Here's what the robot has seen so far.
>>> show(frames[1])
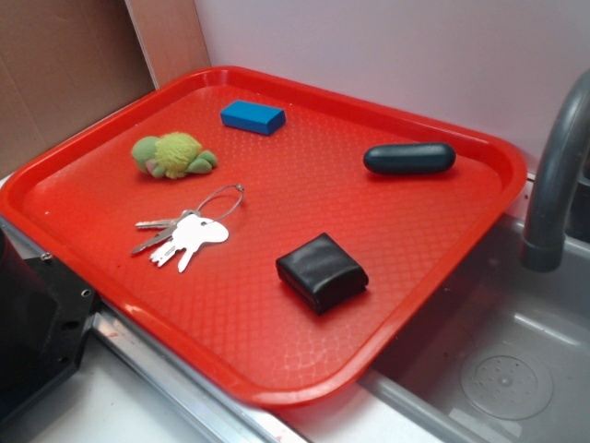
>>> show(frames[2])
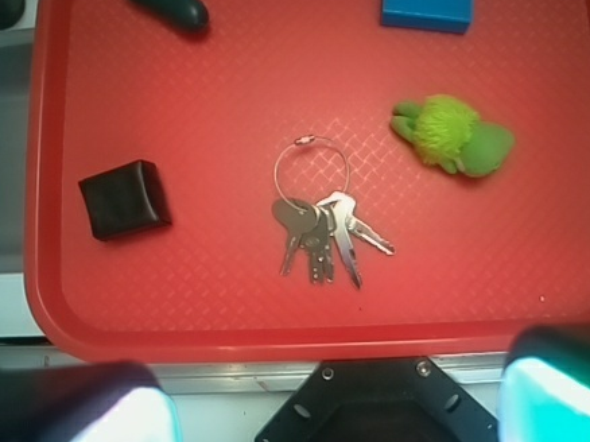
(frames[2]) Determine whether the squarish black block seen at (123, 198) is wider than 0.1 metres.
No
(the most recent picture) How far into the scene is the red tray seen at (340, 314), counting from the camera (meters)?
The depth is 0.288 metres.
